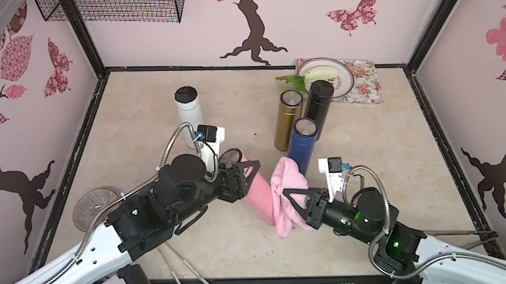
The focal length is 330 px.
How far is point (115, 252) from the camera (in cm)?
47.1
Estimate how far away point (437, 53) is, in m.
1.160
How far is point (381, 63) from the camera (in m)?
1.257
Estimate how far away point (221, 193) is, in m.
0.617
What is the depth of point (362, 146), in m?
1.029
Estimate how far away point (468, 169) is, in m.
1.001
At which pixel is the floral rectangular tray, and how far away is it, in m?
(367, 89), 1.175 m
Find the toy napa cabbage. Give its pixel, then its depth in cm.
(313, 74), 115.5 cm
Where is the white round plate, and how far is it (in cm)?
(330, 69), 116.8 cm
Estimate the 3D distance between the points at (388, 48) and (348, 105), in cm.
32.4
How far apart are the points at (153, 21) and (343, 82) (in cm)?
67.9
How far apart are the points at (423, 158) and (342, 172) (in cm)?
45.6
